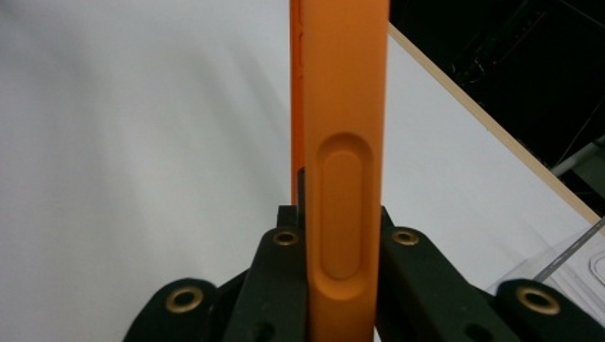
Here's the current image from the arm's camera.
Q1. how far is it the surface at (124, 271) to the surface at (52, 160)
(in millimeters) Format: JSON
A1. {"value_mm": 86}

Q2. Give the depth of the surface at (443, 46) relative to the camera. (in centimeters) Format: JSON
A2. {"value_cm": 148.7}

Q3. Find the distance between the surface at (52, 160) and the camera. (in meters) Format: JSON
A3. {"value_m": 0.184}

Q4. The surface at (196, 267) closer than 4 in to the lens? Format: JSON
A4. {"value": false}

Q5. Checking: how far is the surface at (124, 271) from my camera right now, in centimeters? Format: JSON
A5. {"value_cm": 15.9}

